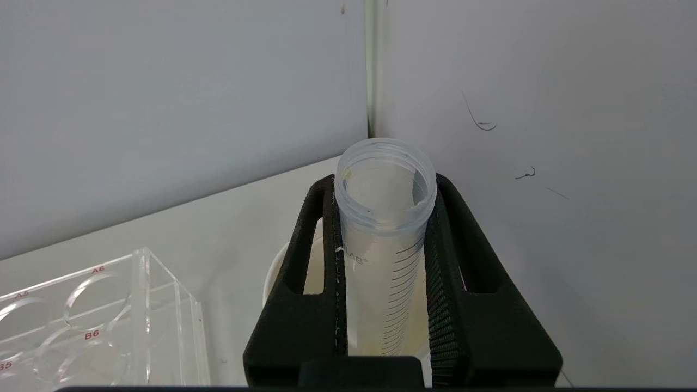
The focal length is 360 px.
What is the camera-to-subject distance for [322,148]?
346mm

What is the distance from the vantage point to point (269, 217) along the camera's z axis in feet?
0.965

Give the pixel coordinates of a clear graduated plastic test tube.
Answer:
(384,218)

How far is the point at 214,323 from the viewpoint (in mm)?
239

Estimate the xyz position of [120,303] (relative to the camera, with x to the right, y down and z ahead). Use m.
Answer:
(-0.121, 0.054, 0.184)

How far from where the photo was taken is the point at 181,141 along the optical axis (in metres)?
0.282

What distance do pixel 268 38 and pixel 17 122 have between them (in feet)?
0.563

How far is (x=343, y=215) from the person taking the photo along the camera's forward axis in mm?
110

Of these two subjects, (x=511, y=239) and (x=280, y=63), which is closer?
(x=511, y=239)

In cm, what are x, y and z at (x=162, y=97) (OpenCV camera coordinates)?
(-13.5, -7.4, 25.2)

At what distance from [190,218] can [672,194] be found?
30.4 centimetres

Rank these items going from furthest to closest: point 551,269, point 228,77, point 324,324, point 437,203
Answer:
1. point 228,77
2. point 551,269
3. point 437,203
4. point 324,324

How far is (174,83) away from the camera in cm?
24.8

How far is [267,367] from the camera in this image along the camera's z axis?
0.224ft

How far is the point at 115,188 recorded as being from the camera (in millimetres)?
287

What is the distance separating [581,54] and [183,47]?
228 mm

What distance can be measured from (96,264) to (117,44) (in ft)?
0.542

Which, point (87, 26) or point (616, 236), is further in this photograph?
point (87, 26)
